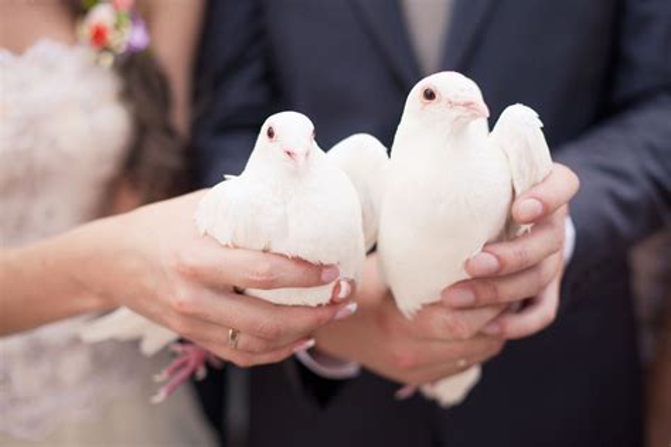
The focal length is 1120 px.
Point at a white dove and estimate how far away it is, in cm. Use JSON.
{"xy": [452, 194], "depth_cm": 70.9}
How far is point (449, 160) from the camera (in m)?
0.710
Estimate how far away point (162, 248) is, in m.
0.753
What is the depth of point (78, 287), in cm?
86.1
